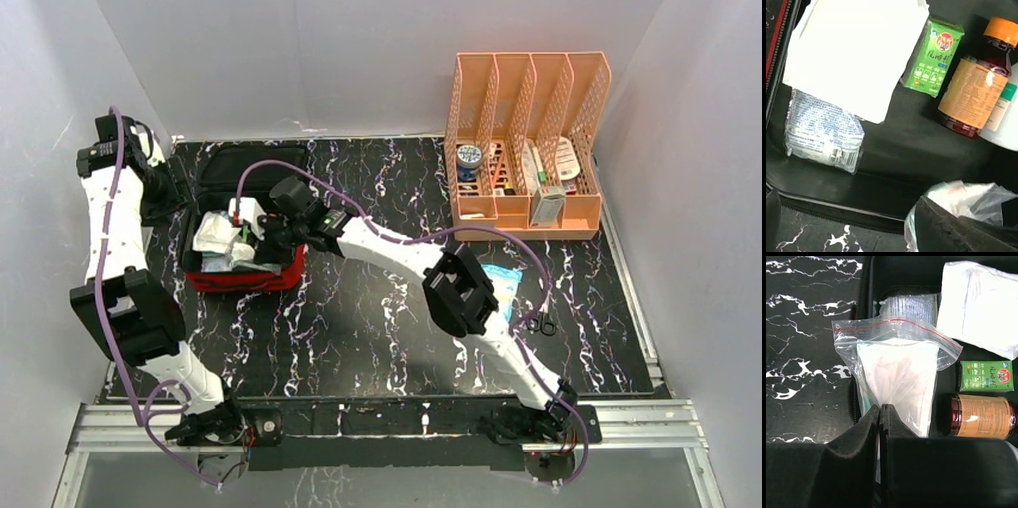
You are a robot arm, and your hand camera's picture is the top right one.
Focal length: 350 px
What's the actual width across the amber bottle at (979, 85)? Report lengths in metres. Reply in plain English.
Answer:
To fit around the amber bottle at (979, 85), the fingers should spread 0.042 m.
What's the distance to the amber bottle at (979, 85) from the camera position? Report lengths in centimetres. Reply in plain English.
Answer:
The camera sees the amber bottle at (979, 85) at a depth of 28.8 cm.
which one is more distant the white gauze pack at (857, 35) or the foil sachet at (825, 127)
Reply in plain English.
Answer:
In terms of distance to the camera, between the white gauze pack at (857, 35) and the foil sachet at (825, 127) the larger belongs to the foil sachet.
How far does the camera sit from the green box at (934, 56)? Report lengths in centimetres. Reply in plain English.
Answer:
Measured from the camera, the green box at (934, 56) is 29.1 cm away.
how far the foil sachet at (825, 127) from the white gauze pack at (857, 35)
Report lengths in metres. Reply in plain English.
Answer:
The segment joining the foil sachet at (825, 127) and the white gauze pack at (857, 35) has a length of 0.087 m.
